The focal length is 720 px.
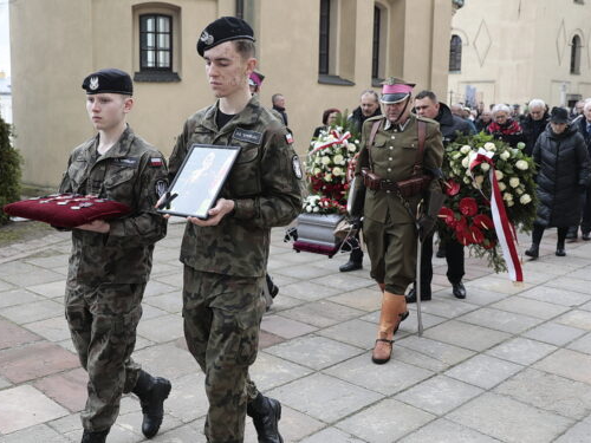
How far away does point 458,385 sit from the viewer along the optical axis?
510 cm

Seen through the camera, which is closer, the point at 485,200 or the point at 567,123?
the point at 485,200

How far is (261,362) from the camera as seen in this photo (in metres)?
5.55

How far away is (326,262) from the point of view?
931cm

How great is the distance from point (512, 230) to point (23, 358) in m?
4.42

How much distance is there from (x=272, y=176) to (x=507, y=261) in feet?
11.8

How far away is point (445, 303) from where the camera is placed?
291 inches

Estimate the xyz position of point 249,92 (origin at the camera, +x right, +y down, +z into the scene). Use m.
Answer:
(-0.21, -0.61, 3.43)

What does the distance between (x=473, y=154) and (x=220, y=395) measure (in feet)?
13.9

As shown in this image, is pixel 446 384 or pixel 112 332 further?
pixel 446 384

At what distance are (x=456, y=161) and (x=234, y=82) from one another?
163 inches

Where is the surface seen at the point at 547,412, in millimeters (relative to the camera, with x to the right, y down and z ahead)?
(1630, 1237, 4619)

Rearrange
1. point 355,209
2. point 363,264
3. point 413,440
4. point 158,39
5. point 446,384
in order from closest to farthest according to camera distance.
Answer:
1. point 413,440
2. point 446,384
3. point 355,209
4. point 363,264
5. point 158,39

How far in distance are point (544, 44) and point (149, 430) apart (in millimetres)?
36644

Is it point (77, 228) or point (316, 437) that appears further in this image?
point (316, 437)

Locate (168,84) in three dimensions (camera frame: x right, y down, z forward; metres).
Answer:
(-2.75, -2.97, 15.77)

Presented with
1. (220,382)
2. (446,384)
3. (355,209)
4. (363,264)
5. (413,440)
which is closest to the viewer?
(220,382)

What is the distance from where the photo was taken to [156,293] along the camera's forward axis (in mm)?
7643

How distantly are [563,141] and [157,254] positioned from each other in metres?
5.67

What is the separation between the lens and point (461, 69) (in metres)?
38.7

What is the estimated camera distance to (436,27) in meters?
21.7

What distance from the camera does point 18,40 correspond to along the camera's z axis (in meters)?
17.1

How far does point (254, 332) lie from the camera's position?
11.0 ft
